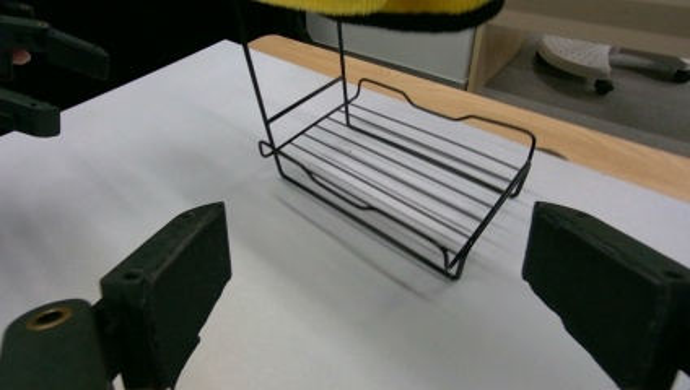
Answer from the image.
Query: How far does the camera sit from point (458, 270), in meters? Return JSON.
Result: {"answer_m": 0.251}
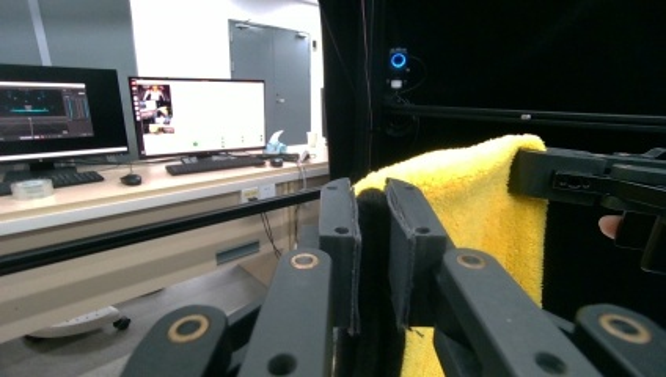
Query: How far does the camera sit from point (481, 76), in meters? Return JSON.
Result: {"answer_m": 1.189}
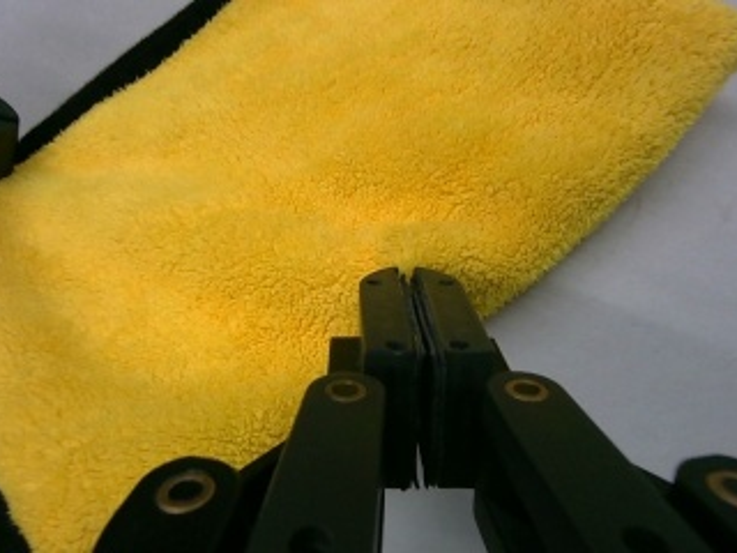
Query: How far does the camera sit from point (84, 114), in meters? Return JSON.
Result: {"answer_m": 0.186}
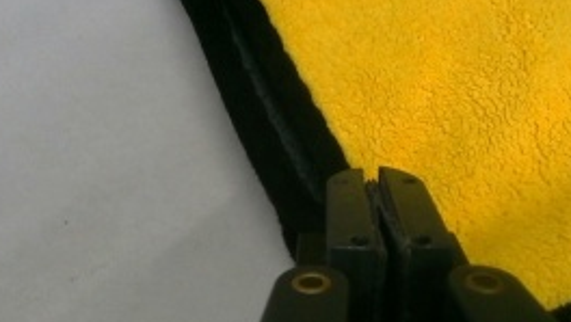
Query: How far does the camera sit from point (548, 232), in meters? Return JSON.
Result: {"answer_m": 0.107}
